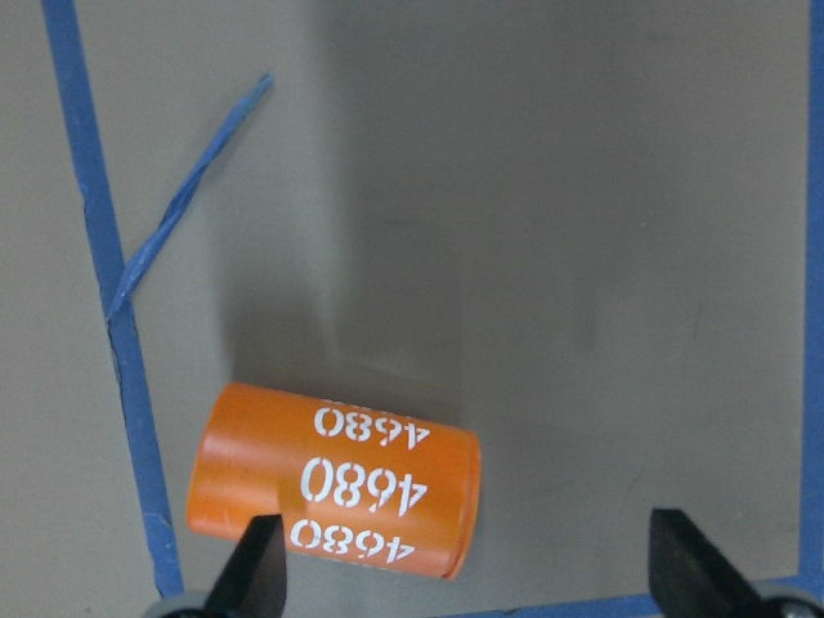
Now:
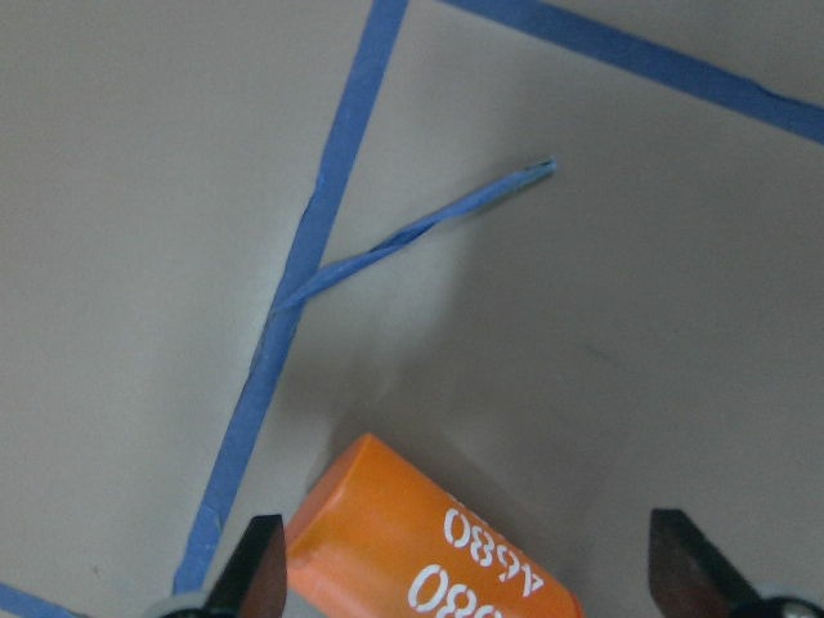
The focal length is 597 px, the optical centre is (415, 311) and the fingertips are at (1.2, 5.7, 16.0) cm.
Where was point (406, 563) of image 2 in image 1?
[288, 468]
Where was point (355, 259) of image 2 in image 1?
[150, 240]
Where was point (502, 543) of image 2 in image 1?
[382, 416]
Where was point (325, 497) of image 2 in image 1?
[201, 450]
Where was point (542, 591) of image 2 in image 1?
[429, 438]
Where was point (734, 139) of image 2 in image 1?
out of view
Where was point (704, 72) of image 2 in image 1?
out of view
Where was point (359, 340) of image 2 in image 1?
[193, 307]
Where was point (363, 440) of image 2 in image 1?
[224, 389]
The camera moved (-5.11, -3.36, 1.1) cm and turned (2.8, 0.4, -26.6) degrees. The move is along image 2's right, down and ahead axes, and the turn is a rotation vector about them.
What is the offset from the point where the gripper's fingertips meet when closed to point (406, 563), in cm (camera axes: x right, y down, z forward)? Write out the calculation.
Match in image 1: (288, 468)
Lens distortion: small
Without the rotation = (288, 468) rotated by (-2.8, -0.4, 26.6) degrees = (218, 423)
Shift in x = 218 - 406 = -188 px
Pixels from centre = 218 - 415 = -197 px
Depth = (focal length * move right - pixels from centre * move ahead) / shift = (597 * (-5.11) - (-197) * 1.1) / (-188) = (-3050.67 - (-216.7)) / (-188) = -2833.97 / (-188) = 15.1 cm
Right of the camera = (x - centre x) * depth / focal length = (406 - 415) * 15.1 / 597 = -0.2 cm
Down from the camera = (y - centre y) * depth / focal length = (563 - 311) * 15.1 / 597 = 6.4 cm
From the fingertips = (right, down, depth) - fingertips = (-0.2, 6.4, 15.1) - (1.2, 5.7, 16.0) = (-1.4, 0.7, -0.9) cm
Would the fingertips close on that exact spot? yes
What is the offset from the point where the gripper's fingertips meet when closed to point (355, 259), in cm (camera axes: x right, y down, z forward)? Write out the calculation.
Match in image 1: (150, 240)
Lens distortion: small
Without the rotation = (150, 240) rotated by (-2.8, -0.4, 26.6) degrees = (201, 157)
Shift in x = 201 - 355 = -154 px
Pixels from centre = 201 - 415 = -214 px
Depth = (focal length * move right - pixels from centre * move ahead) / shift = (597 * (-5.11) - (-214) * 1.1) / (-154) = (-3050.67 - (-235.4)) / (-154) = -2815.27 / (-154) = 18.3 cm
Right of the camera = (x - centre x) * depth / focal length = (355 - 415) * 18.3 / 597 = -1.8 cm
Down from the camera = (y - centre y) * depth / focal length = (259 - 311) * 18.3 / 597 = -1.6 cm
From the fingertips = (right, down, depth) - fingertips = (-1.8, -1.6, 18.3) - (1.2, 5.7, 16.0) = (-3.0, -7.3, 2.3) cm
Would the fingertips close on that exact spot? no
